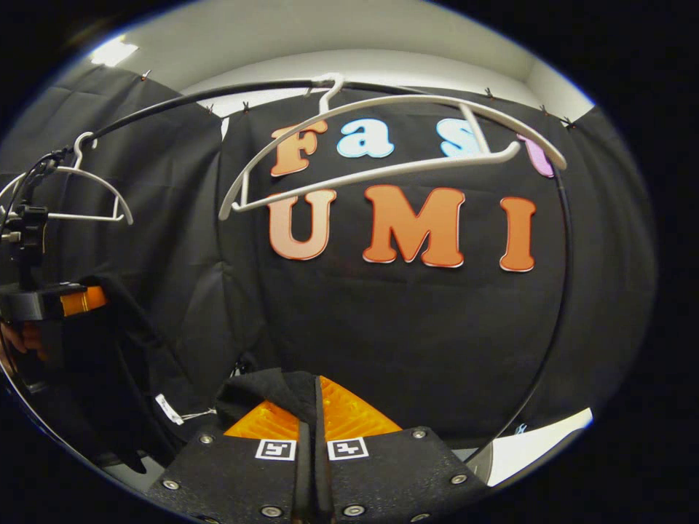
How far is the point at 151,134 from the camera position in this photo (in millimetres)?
672

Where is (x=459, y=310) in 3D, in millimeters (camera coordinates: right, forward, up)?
(419, 795, -198)

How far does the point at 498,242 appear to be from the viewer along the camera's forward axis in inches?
30.02

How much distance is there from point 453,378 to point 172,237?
141.4 centimetres

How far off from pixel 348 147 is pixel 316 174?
20.8cm

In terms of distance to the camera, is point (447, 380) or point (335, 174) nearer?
point (447, 380)

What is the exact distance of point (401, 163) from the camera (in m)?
0.87

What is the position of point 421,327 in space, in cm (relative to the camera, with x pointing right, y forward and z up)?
(28.2, 83.2, -27.5)

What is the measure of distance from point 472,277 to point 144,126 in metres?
1.72

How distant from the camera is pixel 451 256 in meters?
0.83

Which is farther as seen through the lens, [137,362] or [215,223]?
[215,223]

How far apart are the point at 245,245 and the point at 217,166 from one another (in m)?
0.56

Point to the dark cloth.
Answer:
(104,357)

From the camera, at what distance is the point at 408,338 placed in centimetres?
83.8

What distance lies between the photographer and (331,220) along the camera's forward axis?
1.00 metres

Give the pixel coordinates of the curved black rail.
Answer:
[188, 98]

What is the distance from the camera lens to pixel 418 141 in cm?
84.2

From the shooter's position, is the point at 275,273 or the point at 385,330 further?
the point at 275,273

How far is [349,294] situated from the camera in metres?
0.94
